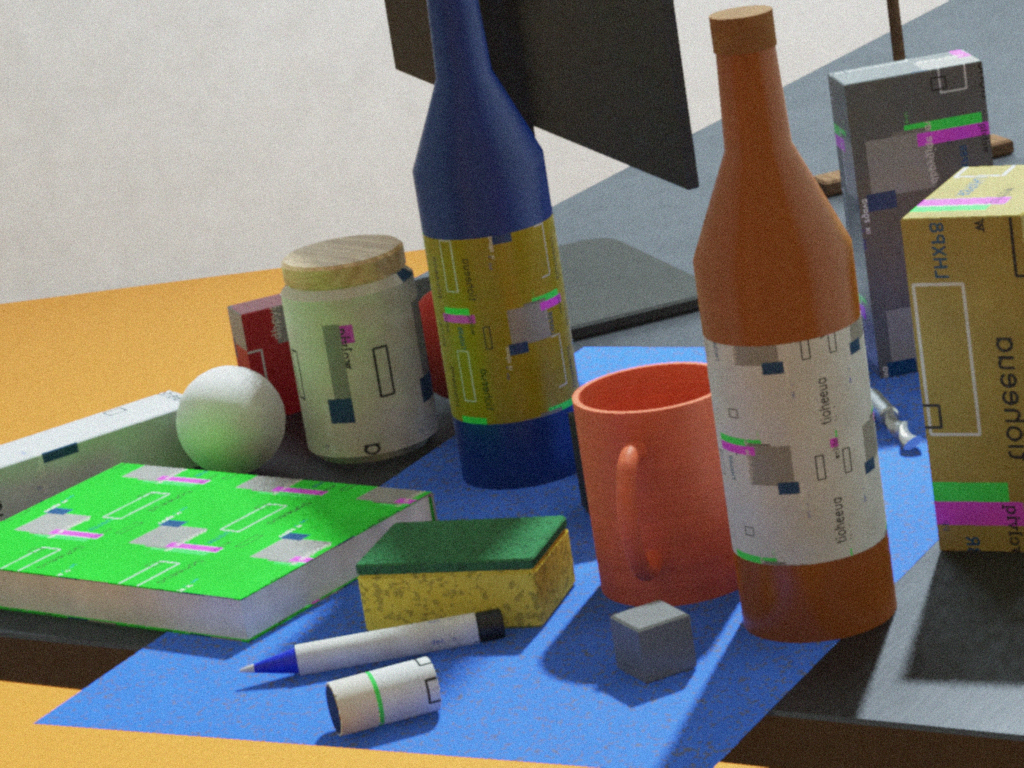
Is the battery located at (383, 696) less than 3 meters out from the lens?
yes
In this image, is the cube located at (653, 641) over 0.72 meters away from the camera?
yes
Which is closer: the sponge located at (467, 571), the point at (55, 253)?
the sponge located at (467, 571)
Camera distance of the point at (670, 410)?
1.52 meters
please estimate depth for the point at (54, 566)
1.68 meters
